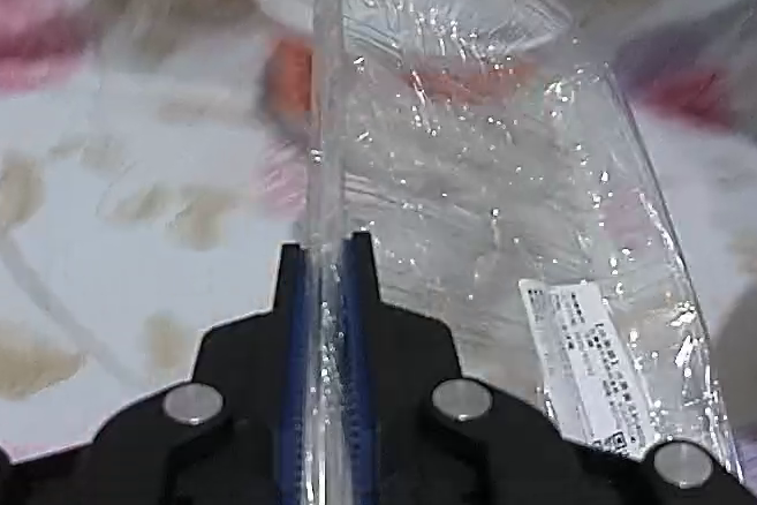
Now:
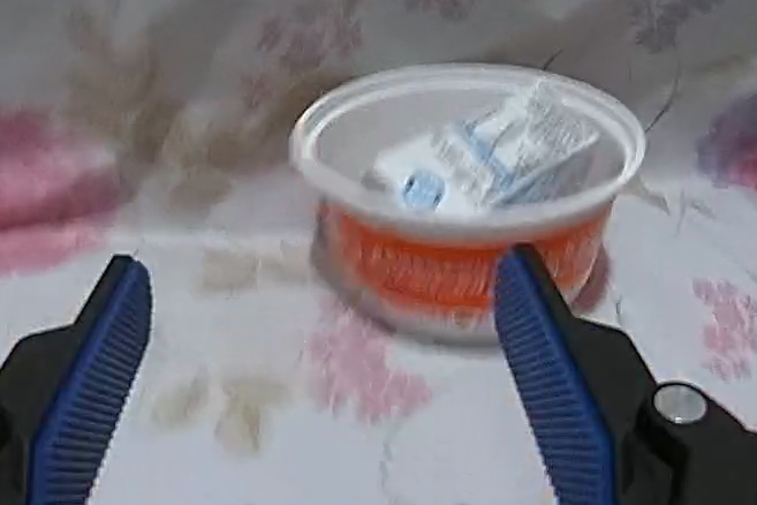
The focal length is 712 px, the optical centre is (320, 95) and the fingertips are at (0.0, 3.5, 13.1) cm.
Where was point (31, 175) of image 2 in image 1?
[10, 11]
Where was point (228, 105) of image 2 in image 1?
out of view
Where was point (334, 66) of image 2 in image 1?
out of view
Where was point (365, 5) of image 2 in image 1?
out of view
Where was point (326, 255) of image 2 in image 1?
[274, 101]
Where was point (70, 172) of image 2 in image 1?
[47, 9]
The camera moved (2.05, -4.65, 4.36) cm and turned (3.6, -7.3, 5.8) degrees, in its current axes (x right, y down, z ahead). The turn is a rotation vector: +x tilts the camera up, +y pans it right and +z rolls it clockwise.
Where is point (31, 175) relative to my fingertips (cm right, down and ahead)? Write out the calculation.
Same point in image 1: (10, 11)
Lens distortion: too large to triangulate
Depth ≈ 32.7 cm
Right of the camera ≈ -14.2 cm
Down from the camera ≈ 4.0 cm
From the fingertips = (right, down, depth) - fingertips = (-14.2, 4.0, 32.7) - (0.0, 3.5, 13.1) = (-14.2, 0.5, 19.6) cm
Is that point where the fingertips would close? no
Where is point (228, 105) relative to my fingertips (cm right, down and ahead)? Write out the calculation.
Same point in image 1: out of view, so can't triangulate
Depth ≈ 32.8 cm
Right of the camera = (x - centre x) × depth / focal length = (228 - 320) × 32.8 / 712 = -4.2 cm
Down from the camera = (y - centre y) × depth / focal length = (105 - 95) × 32.8 / 712 = 0.5 cm
From the fingertips = (right, down, depth) - fingertips = (-4.2, 0.5, 32.8) - (0.0, 3.5, 13.1) = (-4.2, -3.0, 19.7) cm
Is that point where the fingertips would close? no
